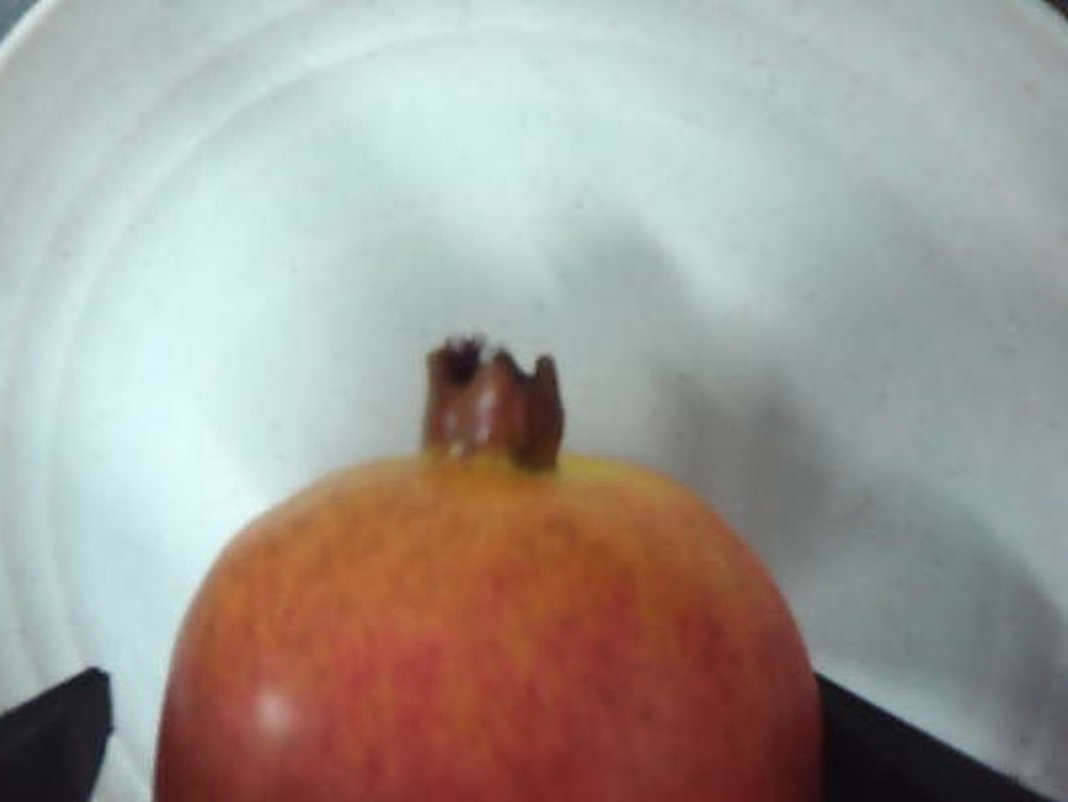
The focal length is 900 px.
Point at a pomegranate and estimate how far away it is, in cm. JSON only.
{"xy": [487, 700], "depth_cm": 7.6}
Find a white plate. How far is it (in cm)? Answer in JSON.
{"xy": [187, 301], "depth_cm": 14.7}
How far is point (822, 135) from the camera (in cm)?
11.4
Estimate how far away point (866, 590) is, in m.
0.129
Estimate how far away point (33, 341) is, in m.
0.147
